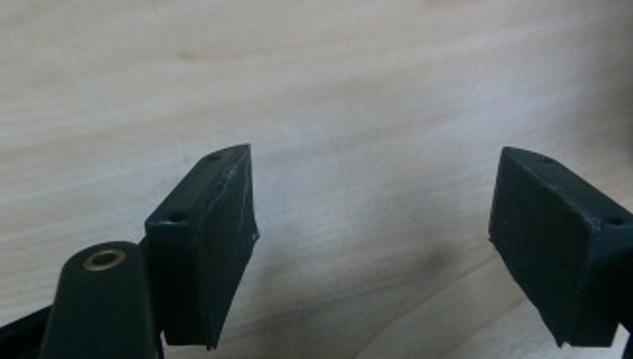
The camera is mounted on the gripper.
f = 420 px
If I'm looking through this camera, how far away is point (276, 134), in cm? Around 13 cm.
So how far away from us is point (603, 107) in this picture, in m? Roughly 0.13 m.
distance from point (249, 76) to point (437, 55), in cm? 7 cm or so.
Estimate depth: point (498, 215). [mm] Around 95 mm.
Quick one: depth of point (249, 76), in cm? 14 cm or so.
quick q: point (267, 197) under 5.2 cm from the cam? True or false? False
